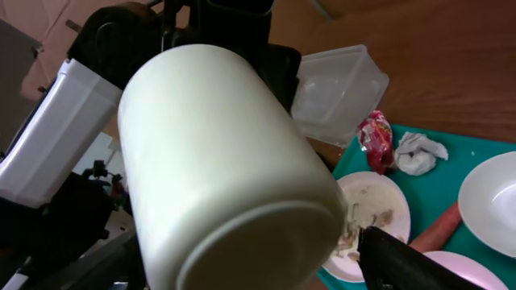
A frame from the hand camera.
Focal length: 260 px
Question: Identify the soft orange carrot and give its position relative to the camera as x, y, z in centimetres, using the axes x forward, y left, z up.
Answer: (33.2, -22.4, -12.5)

